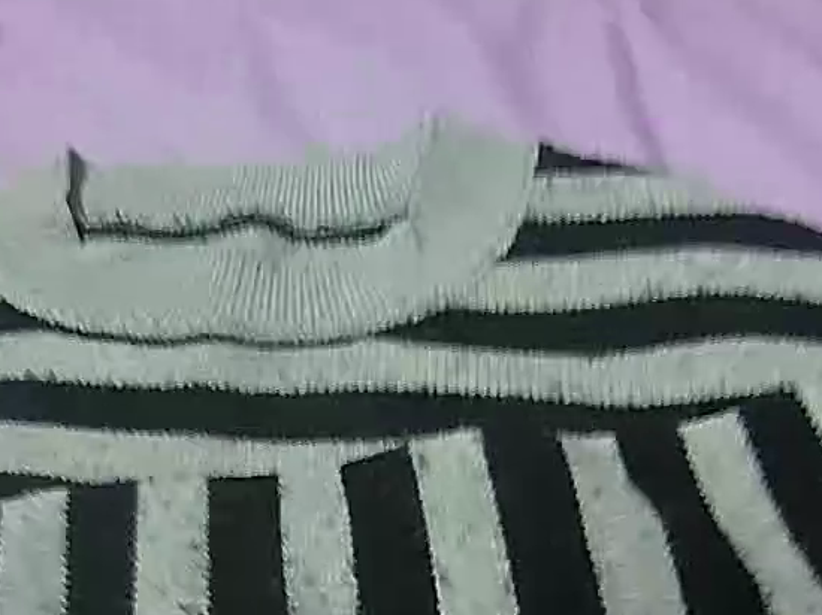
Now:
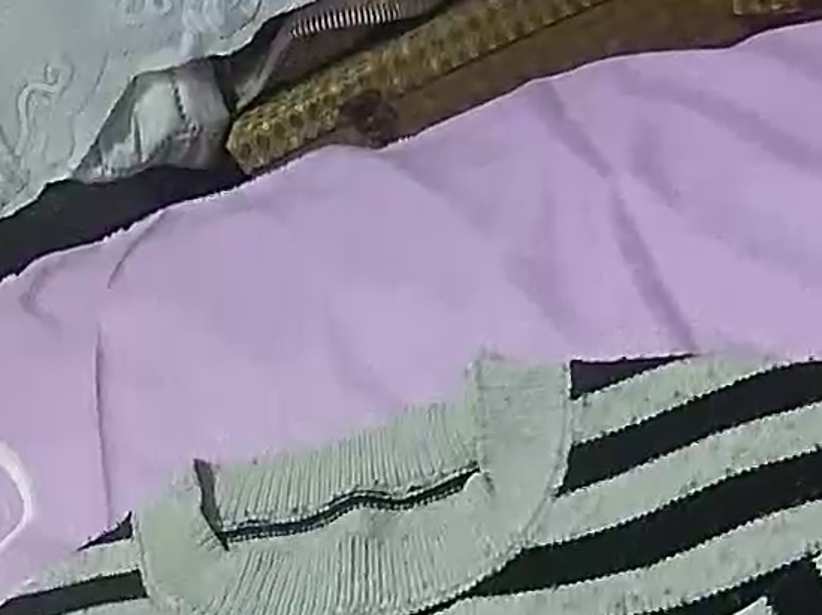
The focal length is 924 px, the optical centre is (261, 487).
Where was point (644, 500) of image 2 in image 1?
[599, 292]
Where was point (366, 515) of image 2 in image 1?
[263, 239]
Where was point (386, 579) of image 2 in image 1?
[275, 304]
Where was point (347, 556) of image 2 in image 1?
[232, 272]
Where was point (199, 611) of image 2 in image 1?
[38, 295]
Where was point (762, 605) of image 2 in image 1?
[732, 419]
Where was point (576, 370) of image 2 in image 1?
[544, 152]
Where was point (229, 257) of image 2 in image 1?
out of view
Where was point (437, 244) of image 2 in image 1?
[406, 14]
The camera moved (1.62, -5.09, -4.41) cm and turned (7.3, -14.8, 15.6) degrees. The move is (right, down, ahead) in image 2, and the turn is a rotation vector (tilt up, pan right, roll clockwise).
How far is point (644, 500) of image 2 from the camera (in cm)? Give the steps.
In image 1: (599, 292)
Lens distortion: too large to triangulate
Depth ≈ 22.4 cm
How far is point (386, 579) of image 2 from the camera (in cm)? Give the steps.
In image 1: (275, 304)
Lens distortion: small
Without the rotation = (275, 304) rotated by (-7.3, 14.8, -15.6) degrees = (480, 390)
Disparity in y = 390 − 579 = -189 px
Pixels from centre = 390 − 487 = -97 px
Depth = (focal length × move down − pixels from centre × move ahead) ÷ disparity = (924 × (-5.09) − (-97) × (-4.41)) ÷ (-189) = (-4703.16 − 427.77) ÷ (-189) = -5130.93 ÷ (-189) = 27.1 cm
